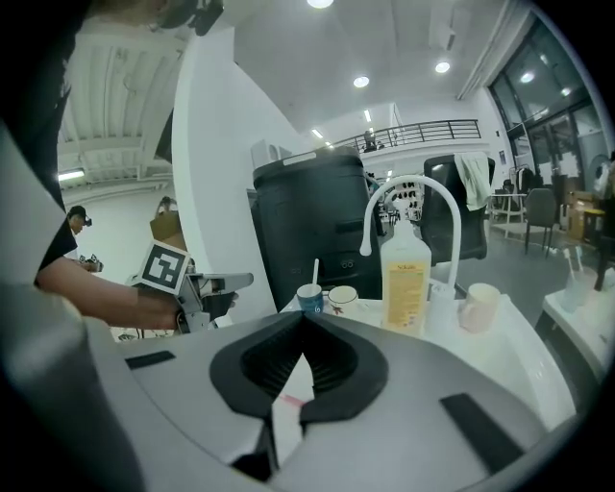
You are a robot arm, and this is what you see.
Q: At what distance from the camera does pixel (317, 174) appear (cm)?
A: about 56.5 centimetres
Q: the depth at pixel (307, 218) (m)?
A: about 0.608 metres
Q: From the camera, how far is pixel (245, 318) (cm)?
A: about 53.5 centimetres
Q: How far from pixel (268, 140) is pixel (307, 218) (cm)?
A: about 205.0 centimetres
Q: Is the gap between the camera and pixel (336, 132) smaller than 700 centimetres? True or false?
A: true
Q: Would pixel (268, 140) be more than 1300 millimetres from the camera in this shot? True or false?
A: true
